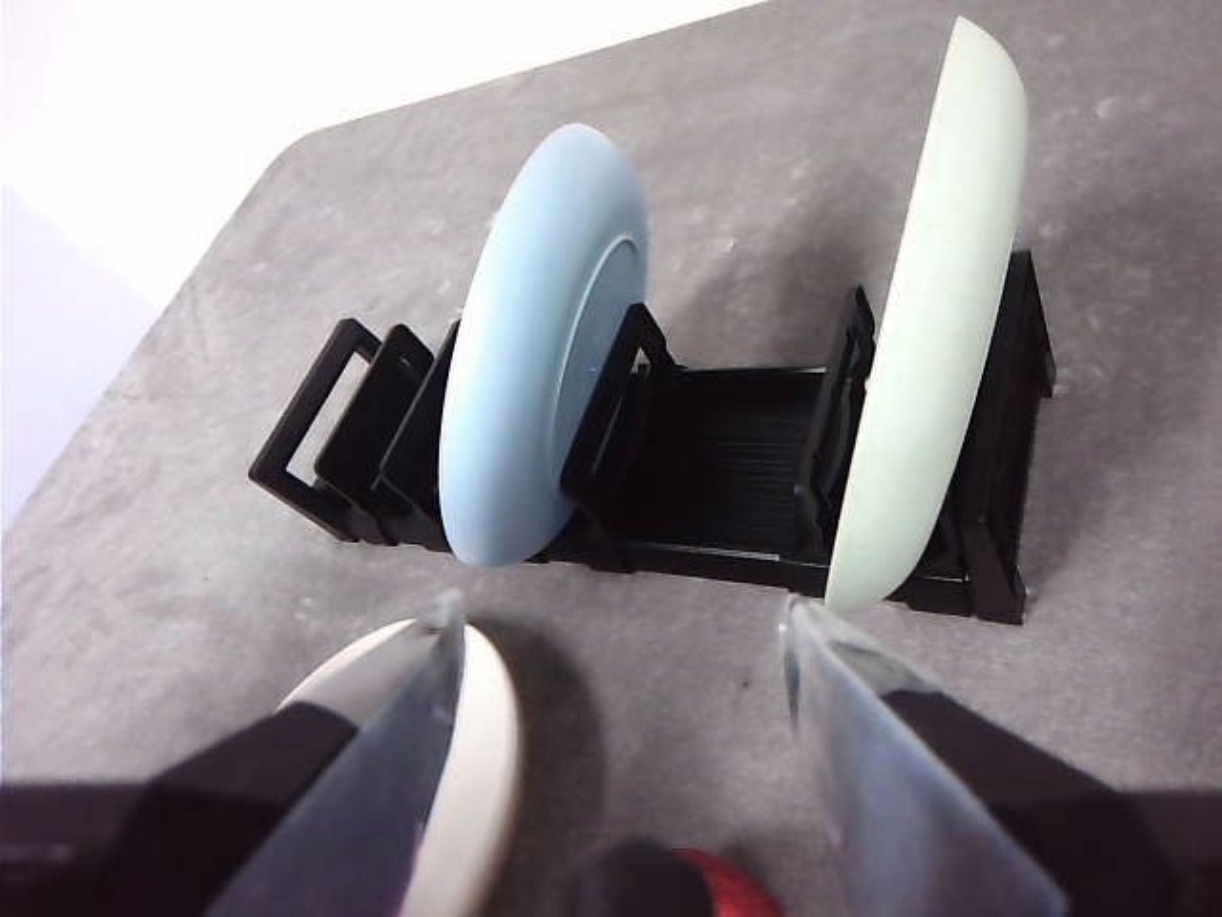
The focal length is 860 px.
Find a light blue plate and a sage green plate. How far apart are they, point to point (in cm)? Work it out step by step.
Light blue plate: pixel (547, 346), depth ~ 31.2 cm
Sage green plate: pixel (927, 325), depth ~ 21.4 cm
Offset across the image ~ 10.4 cm
Depth offset = 31.2 - 21.4 = 9.8 cm
Total distance = sqrt(offset across the image**2 + depth offset**2) = sqrt(10.4**2 + 9.8**2) = 14.3 cm
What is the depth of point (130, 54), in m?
0.90
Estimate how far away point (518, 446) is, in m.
0.32
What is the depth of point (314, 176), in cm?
92.2
